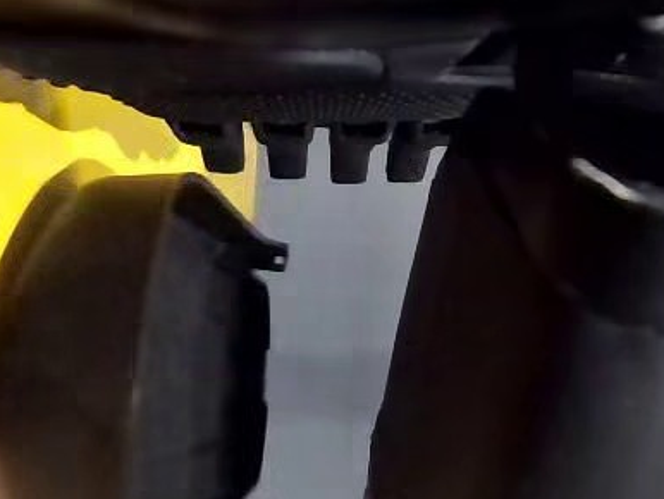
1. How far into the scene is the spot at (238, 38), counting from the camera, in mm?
52 mm
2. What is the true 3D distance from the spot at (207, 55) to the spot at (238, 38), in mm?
5 mm
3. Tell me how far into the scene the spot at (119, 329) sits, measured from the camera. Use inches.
4.8 in
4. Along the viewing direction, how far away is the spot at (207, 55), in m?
0.055 m
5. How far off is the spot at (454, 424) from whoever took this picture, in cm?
6.4 cm
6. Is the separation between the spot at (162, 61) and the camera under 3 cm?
no
